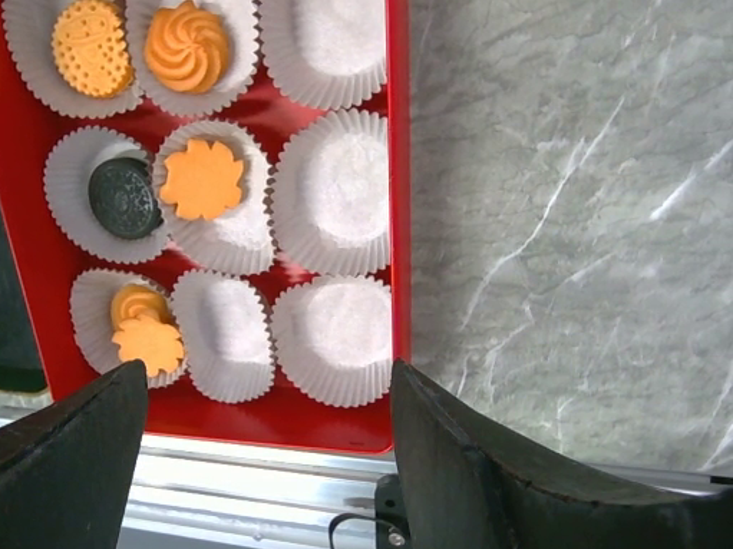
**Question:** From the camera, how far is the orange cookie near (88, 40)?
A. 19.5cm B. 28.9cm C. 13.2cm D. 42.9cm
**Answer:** B.

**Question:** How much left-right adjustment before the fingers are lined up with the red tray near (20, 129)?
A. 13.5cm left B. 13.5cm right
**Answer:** A.

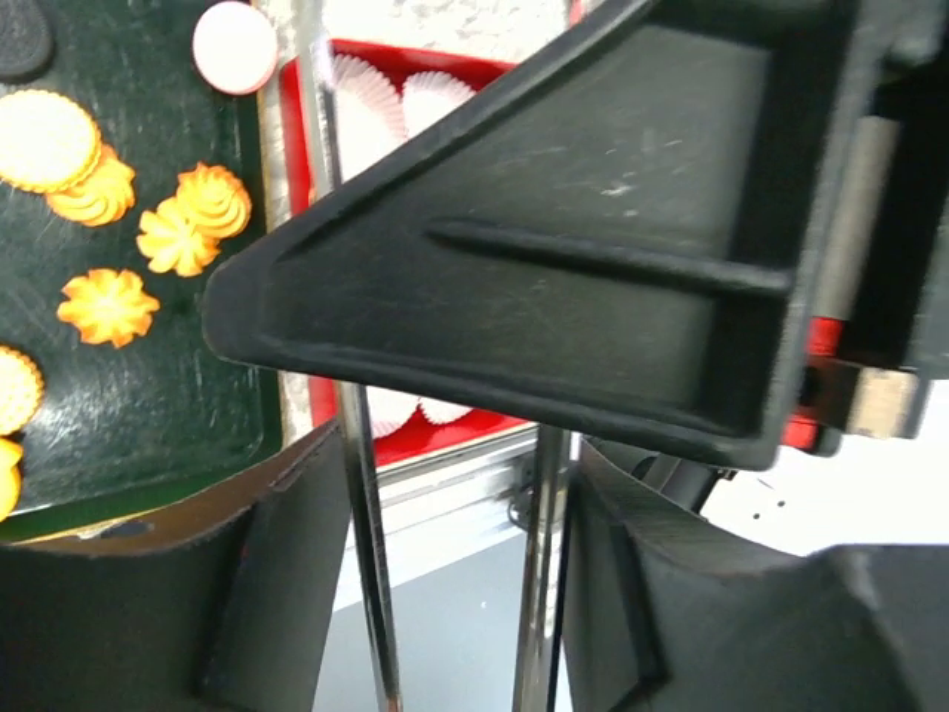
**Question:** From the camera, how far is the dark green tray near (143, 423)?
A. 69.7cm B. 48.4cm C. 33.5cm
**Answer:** C.

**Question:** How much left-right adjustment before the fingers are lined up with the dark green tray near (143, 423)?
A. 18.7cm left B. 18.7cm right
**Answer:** A.

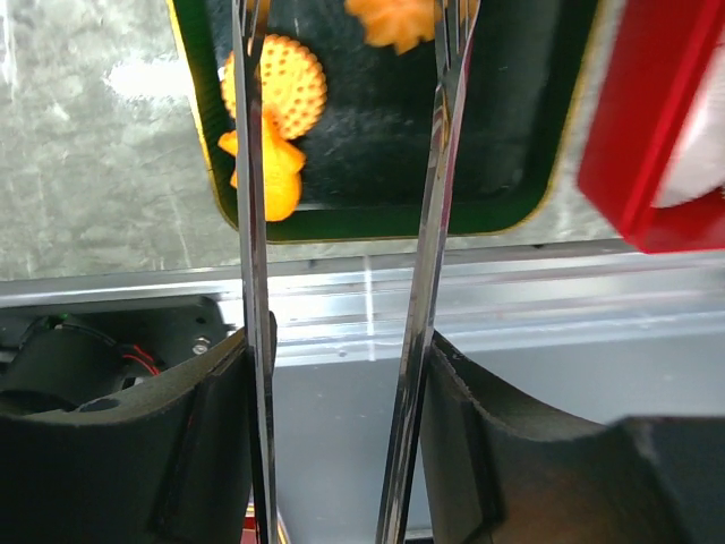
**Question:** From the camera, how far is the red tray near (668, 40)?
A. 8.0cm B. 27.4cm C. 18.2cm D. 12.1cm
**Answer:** C.

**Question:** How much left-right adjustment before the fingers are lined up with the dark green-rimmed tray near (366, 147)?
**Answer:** 0.7cm right

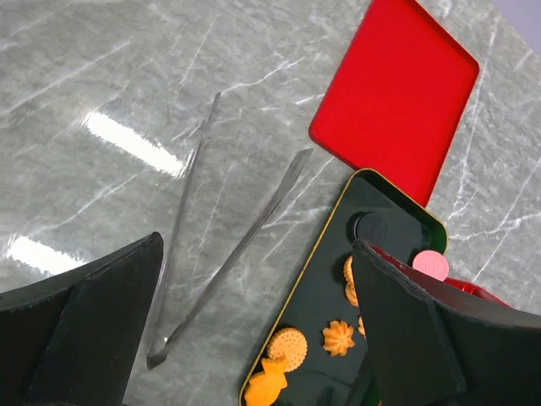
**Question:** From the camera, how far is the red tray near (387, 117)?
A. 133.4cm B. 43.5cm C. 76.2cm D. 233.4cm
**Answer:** B.

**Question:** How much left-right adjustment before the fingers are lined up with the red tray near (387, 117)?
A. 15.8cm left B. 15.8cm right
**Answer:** B.

